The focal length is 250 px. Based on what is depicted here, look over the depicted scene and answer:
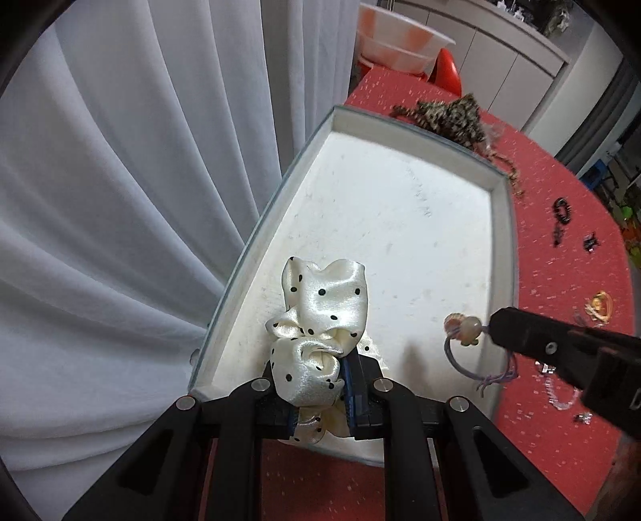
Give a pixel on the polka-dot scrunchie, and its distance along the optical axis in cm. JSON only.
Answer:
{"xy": [321, 321], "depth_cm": 9.3}

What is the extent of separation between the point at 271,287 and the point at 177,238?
0.226m

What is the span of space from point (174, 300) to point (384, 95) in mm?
509

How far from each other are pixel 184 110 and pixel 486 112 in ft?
1.649

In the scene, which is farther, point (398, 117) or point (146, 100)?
point (398, 117)

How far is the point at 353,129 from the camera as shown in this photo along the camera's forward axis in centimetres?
24.0

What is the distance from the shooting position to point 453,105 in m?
0.257

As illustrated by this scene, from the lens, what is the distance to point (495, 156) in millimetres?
265

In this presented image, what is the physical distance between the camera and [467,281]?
7.67 inches

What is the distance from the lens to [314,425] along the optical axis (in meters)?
0.095

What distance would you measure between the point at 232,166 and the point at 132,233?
0.208 m

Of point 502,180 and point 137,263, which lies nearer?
point 502,180

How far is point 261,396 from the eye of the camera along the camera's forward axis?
7.3cm

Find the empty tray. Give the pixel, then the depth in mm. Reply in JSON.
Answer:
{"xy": [503, 225], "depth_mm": 200}

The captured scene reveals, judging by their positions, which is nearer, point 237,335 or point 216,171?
point 237,335

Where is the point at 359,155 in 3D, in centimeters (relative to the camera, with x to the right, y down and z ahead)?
(4.0, -12.4, 23.7)

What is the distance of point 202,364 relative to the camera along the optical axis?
0.140 metres

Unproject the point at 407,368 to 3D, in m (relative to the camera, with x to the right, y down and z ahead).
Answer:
(0.064, 0.071, 0.169)

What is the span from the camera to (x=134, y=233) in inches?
9.21

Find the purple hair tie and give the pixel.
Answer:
(465, 341)
